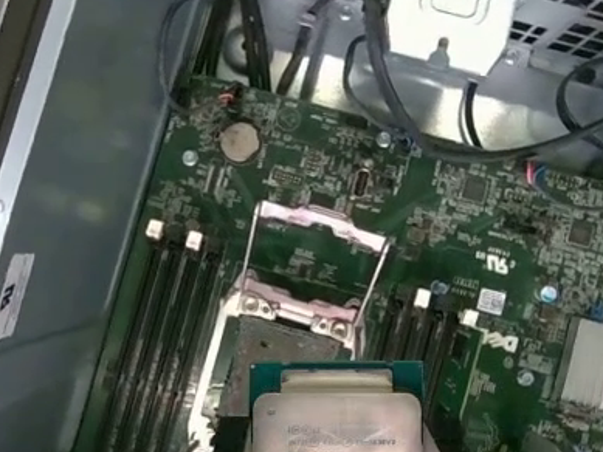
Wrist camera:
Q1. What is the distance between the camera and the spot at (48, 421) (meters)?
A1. About 0.285m from the camera.

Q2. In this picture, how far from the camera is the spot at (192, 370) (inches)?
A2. It's roughly 12.4in from the lens.

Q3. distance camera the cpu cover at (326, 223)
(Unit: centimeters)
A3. It's roughly 31.1cm from the lens.

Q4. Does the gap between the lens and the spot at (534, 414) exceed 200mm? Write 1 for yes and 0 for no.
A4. 1

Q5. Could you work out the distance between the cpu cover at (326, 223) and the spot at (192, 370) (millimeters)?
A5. They're about 101mm apart.

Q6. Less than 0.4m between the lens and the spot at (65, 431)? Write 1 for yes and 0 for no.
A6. 1

